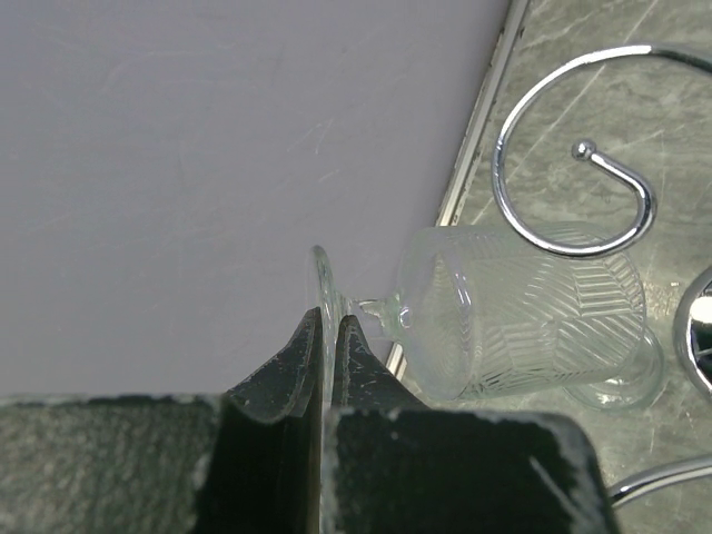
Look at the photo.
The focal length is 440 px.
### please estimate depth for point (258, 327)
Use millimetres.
Looks like 369 mm.

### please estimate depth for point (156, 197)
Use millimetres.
Looks like 269 mm.

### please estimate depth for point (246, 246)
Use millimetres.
Looks like 333 mm.

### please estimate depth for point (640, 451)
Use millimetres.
Looks like 360 mm.

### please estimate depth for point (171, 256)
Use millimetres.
Looks like 290 mm.

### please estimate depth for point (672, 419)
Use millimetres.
Looks like 350 mm.

